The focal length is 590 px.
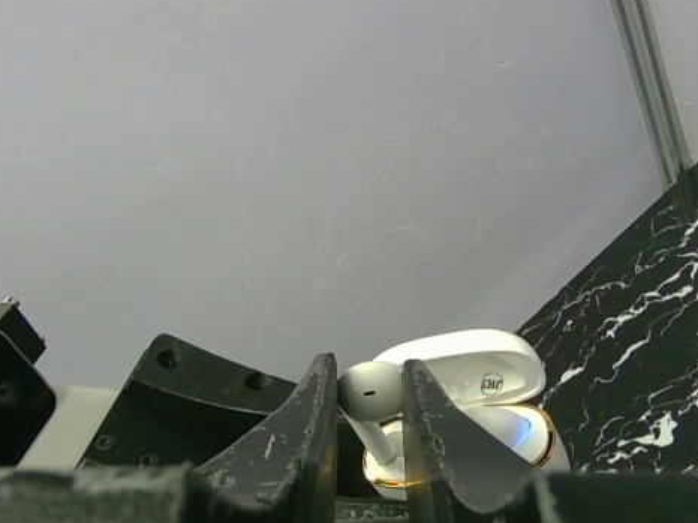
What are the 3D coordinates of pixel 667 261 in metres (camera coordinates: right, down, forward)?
(0.388, 0.000, 0.694)

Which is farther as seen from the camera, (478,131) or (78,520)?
(478,131)

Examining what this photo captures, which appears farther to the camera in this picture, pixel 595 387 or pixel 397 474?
pixel 595 387

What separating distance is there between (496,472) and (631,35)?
0.819 m

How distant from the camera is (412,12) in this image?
0.633m

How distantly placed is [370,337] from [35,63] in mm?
434

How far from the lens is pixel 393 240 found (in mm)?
689

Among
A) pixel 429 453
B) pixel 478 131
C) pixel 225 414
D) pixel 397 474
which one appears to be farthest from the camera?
pixel 478 131

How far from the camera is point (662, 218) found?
0.762 m

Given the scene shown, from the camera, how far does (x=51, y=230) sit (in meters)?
0.543

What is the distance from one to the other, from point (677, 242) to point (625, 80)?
23.0cm

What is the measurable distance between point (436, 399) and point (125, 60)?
0.517 metres

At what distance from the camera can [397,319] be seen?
0.716m

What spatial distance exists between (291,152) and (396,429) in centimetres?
49.0

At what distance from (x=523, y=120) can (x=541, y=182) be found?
86 millimetres

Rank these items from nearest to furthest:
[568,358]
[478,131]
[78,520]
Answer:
1. [78,520]
2. [568,358]
3. [478,131]

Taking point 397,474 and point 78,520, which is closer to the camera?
point 78,520

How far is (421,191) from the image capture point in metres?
0.689

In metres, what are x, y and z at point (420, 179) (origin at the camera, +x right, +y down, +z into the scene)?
(0.083, -0.095, 0.684)

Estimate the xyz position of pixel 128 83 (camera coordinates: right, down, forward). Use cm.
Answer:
(-19.6, -15.8, 54.0)

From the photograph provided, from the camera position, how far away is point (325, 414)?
105mm

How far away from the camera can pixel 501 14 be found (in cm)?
67.6

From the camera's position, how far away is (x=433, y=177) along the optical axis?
0.691 m
